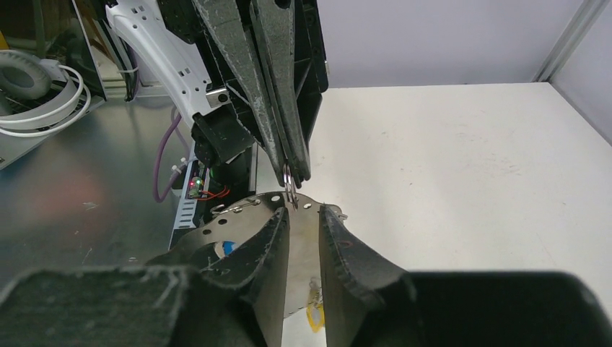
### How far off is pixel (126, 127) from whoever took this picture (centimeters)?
Maybe 64.4 centimetres.

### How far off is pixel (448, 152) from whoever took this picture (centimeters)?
Maybe 59.7 centimetres.

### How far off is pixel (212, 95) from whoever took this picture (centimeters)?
Maybe 21.4 centimetres.

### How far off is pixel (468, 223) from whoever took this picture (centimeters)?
Maybe 49.8 centimetres.

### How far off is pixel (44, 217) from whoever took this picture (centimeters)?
Maybe 50.3 centimetres.

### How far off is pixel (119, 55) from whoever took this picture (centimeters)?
Maybe 65.9 centimetres.

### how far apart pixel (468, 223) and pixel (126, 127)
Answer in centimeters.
~67.5 centimetres

